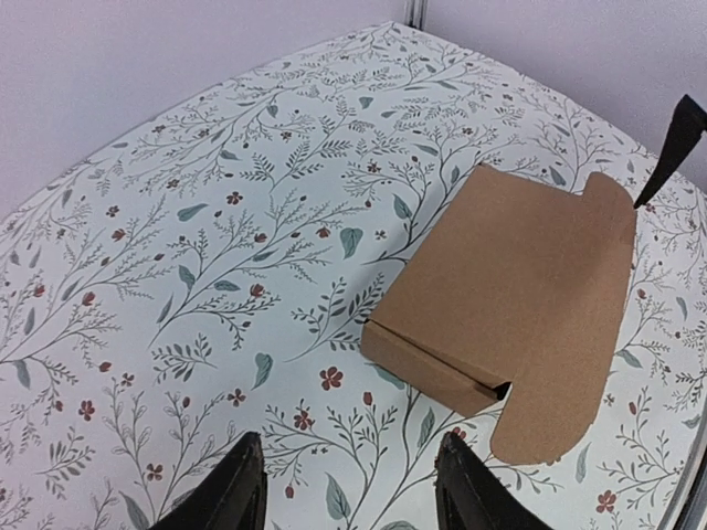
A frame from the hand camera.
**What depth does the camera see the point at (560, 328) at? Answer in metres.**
0.187

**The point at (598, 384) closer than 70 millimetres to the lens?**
no

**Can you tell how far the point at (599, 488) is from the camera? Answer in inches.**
7.7

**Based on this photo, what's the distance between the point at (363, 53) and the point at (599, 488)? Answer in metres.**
0.626

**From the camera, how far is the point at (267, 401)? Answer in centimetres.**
24.4

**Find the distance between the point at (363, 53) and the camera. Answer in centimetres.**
54.4

